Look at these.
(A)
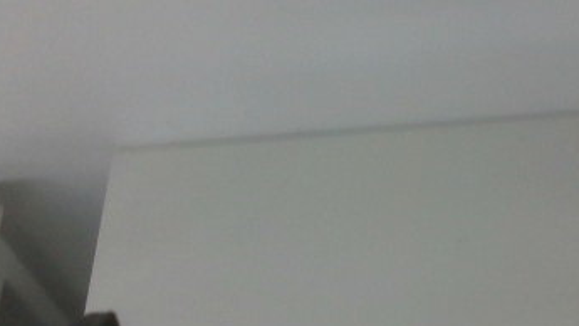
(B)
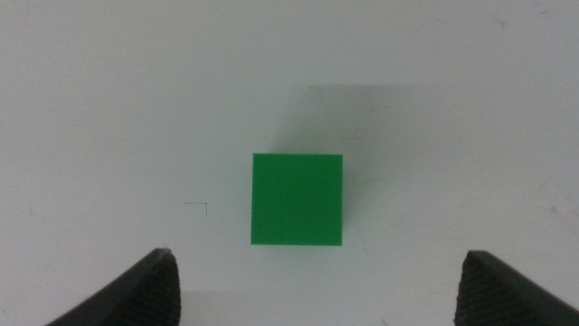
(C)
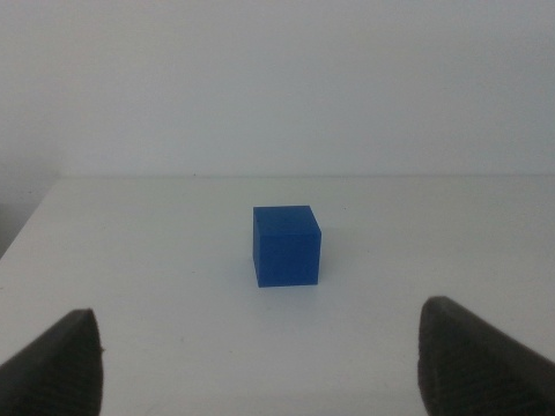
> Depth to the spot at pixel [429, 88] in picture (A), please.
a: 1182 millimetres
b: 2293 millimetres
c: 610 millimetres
c
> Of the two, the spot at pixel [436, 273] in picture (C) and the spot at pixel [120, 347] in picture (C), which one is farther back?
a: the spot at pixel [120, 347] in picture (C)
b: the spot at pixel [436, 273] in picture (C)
b
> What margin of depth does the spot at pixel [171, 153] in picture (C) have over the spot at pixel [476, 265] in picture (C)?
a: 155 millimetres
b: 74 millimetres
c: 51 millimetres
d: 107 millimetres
a
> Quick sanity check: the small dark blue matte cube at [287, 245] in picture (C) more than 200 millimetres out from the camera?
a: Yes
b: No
a
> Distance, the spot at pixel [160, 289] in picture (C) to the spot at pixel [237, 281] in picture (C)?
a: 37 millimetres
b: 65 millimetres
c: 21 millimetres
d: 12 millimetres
b
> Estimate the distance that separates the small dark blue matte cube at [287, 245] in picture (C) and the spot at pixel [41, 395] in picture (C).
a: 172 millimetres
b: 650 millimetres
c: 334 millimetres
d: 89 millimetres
c
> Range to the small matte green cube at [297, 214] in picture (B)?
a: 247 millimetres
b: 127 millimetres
a
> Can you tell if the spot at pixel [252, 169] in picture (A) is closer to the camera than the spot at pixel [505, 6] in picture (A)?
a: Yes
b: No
b
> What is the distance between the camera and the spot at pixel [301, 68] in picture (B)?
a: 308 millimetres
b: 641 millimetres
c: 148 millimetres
a
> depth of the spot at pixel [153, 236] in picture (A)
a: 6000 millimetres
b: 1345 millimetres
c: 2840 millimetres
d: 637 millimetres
d
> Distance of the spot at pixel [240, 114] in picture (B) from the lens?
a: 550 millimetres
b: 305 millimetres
b
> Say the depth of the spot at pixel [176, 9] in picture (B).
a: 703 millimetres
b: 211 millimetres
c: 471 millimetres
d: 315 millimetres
d
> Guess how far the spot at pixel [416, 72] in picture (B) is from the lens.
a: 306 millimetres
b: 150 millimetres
a
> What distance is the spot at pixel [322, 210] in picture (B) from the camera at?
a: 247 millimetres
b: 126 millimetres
a
